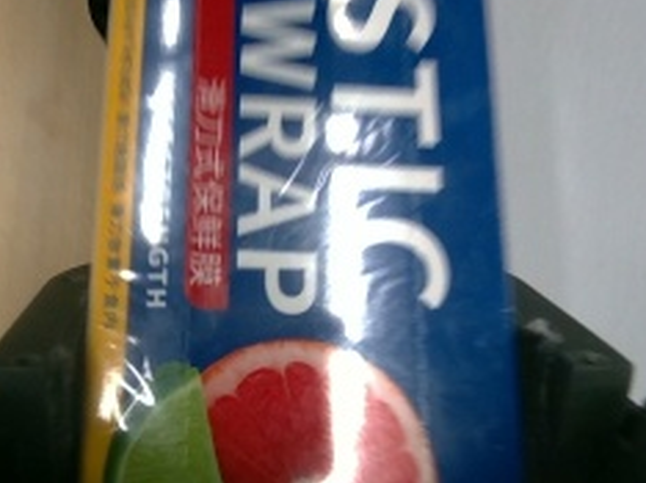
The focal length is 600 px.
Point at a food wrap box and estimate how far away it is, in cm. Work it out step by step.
Position in the image: (305, 476)
Endpoints: (92, 287), (506, 287)
Size in the image = 506 - 92 = 414 px
Physical size ≈ 5.0 cm
Distance from the camera = focal length · physical size / size in the image = 600 · 5.0 / 414 = 7.2 cm
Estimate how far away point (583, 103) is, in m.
0.18
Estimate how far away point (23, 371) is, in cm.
7.1
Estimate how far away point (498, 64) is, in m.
0.18
